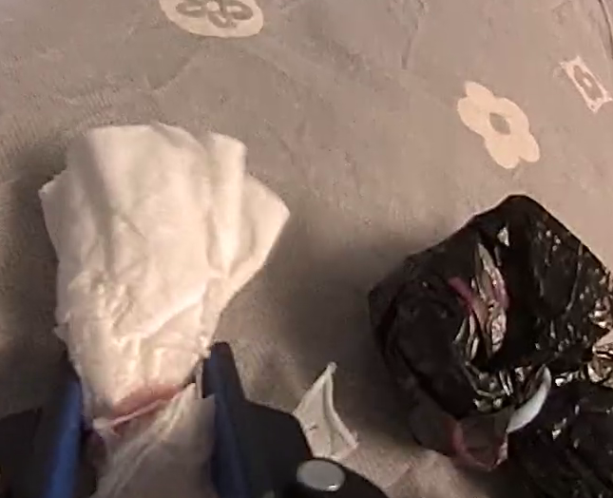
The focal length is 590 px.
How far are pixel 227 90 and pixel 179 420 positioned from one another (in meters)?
0.129

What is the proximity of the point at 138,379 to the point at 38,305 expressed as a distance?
4.3 cm

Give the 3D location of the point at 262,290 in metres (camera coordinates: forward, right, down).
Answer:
(0.155, -0.011, 0.011)

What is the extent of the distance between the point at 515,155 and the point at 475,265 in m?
0.127

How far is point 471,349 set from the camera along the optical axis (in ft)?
0.418

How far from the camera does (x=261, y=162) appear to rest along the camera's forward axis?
0.594 feet

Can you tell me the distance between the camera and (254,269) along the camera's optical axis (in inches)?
5.09

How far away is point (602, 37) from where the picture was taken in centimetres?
35.5

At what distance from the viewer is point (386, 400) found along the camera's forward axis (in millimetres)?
150

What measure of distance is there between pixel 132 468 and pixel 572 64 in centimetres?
33.0

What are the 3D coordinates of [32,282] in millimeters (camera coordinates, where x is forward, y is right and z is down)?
(128, -65, 9)

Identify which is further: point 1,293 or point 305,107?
point 305,107

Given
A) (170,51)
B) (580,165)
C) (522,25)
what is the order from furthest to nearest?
(522,25) → (580,165) → (170,51)

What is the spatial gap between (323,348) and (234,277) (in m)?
0.040

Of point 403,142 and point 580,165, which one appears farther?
point 580,165

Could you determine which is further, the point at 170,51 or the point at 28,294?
the point at 170,51

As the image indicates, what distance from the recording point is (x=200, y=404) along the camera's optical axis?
0.099 metres

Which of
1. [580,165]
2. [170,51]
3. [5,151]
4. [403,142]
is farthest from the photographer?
[580,165]

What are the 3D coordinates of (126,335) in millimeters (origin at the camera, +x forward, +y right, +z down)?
(103, -33, 16)

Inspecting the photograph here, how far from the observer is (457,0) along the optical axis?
29.6 cm

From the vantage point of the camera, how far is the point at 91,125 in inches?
6.37

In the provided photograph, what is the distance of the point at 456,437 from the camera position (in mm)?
124

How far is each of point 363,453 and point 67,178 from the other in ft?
0.318
